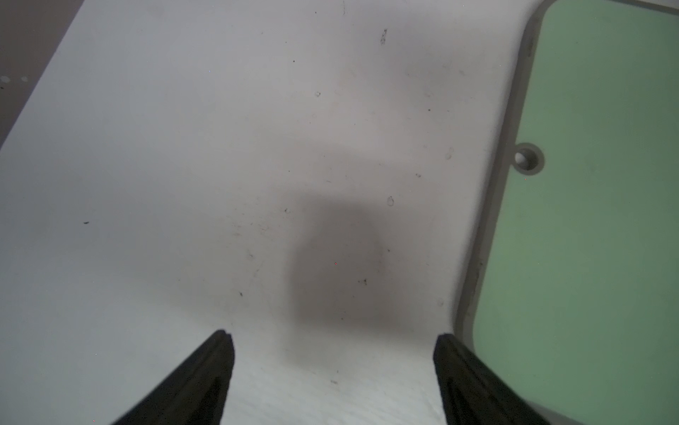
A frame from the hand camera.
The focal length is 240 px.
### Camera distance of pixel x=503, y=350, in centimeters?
12.1 centimeters.

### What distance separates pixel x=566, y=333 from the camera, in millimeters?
120 millimeters.

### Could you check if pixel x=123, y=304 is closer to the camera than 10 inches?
Yes.

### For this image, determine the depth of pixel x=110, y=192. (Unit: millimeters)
159 millimeters.

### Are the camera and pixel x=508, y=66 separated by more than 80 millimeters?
Yes.

